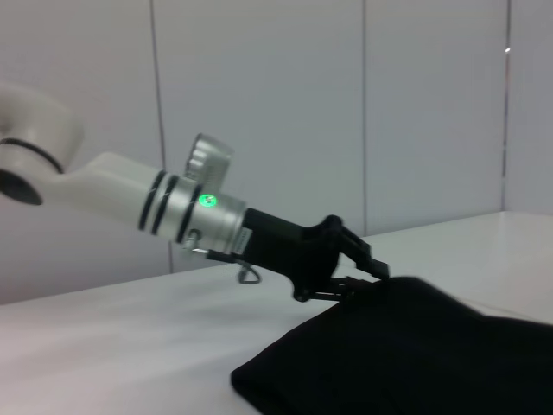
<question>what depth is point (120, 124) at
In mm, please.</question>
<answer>about 789 mm</answer>
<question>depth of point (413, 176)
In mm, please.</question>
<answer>about 1065 mm</answer>
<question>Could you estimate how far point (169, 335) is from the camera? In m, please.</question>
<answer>about 0.539 m</answer>
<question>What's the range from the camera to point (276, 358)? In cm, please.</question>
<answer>about 46.3 cm</answer>
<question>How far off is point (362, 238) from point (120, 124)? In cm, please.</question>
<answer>about 48.2 cm</answer>
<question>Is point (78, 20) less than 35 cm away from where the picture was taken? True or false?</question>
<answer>false</answer>
